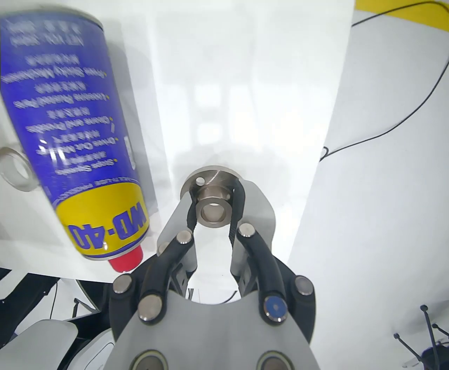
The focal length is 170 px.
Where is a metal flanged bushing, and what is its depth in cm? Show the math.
Position in the image: (211, 184)
Endpoints: (201, 223), (215, 166)
Size in pixels = √((215 − 201)² + (223 − 166)²) = 59 px
True size ≈ 4.6 cm
Depth = focal length × true size ÷ size in pixels = 170 × 4.6 ÷ 59 = 13.3 cm
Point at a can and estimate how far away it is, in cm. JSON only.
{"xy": [60, 94], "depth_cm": 8.5}
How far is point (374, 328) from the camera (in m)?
1.24
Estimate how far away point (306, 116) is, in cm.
14.0
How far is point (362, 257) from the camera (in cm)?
95.9
